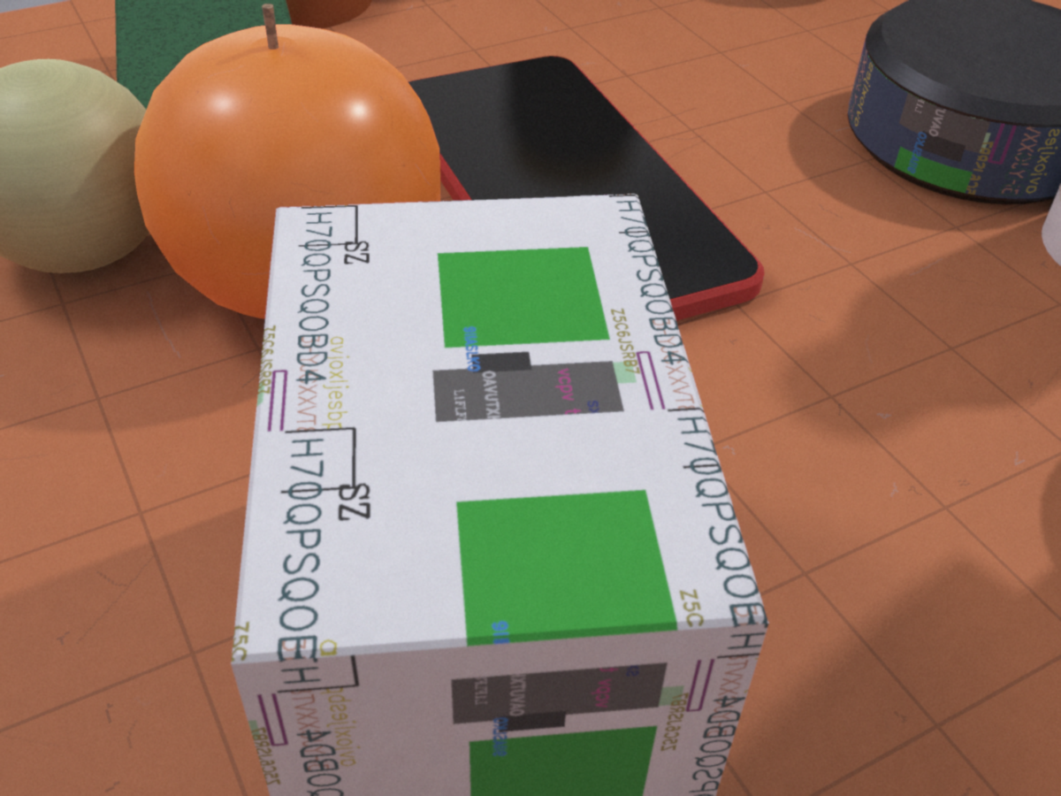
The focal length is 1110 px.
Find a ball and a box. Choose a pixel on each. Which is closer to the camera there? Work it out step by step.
Ball: pixel (67, 167), depth ≈ 27.7 cm
Box: pixel (485, 513), depth ≈ 15.6 cm
Comparison: 15.6 < 27.7
Closer: box
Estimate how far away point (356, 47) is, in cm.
27.5
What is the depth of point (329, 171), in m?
0.255
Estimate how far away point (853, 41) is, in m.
0.430
